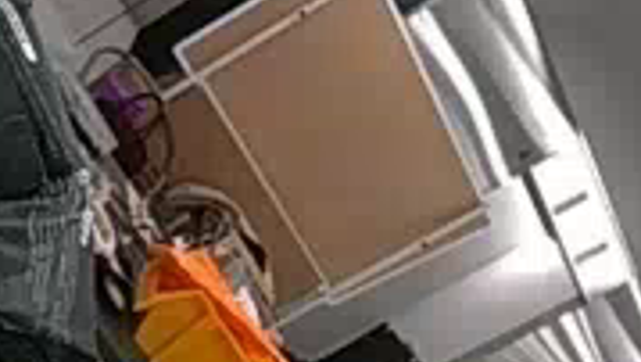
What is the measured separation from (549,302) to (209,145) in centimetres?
271.3

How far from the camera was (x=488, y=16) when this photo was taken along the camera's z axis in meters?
4.430

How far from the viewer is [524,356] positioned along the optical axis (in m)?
5.174

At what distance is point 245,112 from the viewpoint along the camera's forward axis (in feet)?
11.476

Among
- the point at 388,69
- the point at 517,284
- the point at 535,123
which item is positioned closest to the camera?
the point at 388,69

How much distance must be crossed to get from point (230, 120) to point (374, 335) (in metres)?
2.232

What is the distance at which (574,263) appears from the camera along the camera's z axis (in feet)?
16.142

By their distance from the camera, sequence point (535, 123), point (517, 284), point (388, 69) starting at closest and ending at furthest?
point (388, 69)
point (535, 123)
point (517, 284)

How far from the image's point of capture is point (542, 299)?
16.828 feet

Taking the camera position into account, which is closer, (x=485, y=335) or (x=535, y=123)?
(x=535, y=123)

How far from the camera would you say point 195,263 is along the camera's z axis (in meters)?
1.414

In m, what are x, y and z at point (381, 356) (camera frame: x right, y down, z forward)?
(0.387, 1.147, 5.047)

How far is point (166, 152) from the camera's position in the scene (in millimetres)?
3367

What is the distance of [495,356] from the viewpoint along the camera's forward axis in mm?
5159

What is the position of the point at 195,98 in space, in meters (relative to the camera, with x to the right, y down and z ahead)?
(-0.560, -0.359, 3.452)

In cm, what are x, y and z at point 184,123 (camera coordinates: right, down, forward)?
(-61.3, -25.2, 347.0)

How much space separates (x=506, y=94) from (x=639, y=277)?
1.662 metres

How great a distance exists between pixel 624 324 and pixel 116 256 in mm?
4523

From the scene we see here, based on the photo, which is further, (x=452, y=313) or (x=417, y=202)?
(x=452, y=313)

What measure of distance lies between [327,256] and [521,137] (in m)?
1.517

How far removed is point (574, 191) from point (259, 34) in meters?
2.336

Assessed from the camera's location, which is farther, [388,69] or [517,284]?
[517,284]

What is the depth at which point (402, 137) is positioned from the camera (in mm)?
3624
